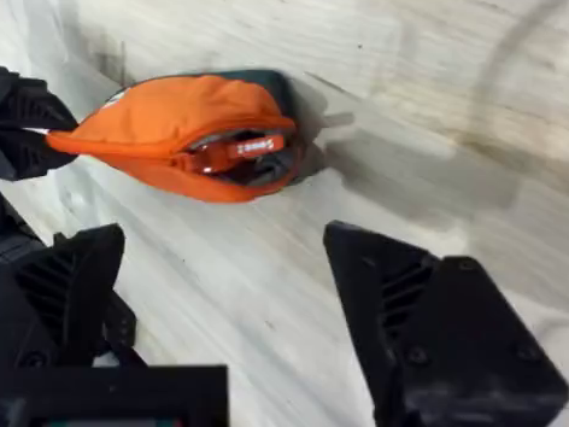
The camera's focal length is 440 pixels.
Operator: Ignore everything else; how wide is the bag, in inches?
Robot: 3.2 in
